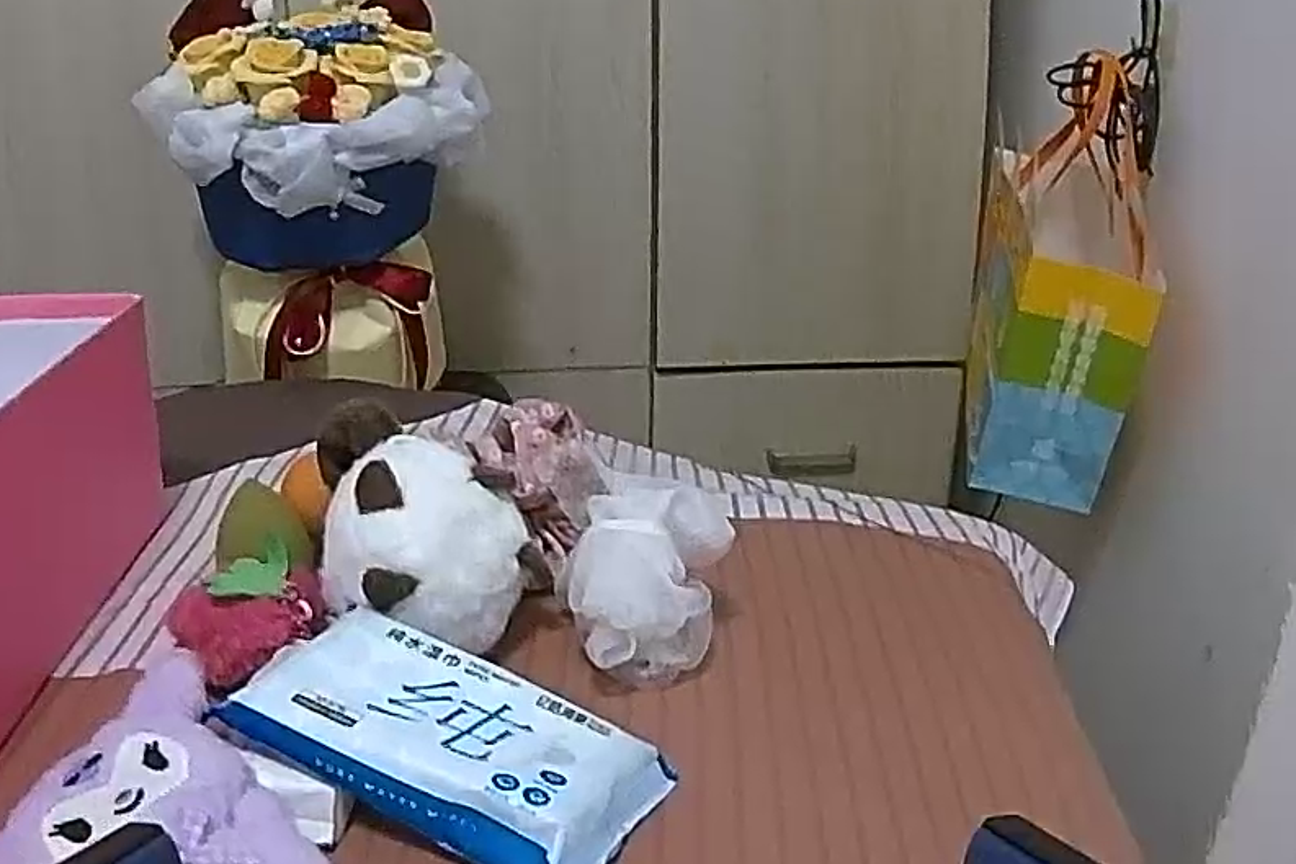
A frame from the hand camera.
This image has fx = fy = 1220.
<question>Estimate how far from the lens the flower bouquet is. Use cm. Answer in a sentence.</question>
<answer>The camera is 86.3 centimeters from the flower bouquet.</answer>
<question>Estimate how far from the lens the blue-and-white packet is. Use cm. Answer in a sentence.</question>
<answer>The camera is 35.3 centimeters from the blue-and-white packet.</answer>
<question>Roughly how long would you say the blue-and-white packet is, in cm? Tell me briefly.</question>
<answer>Estimated 12.0 centimeters.</answer>
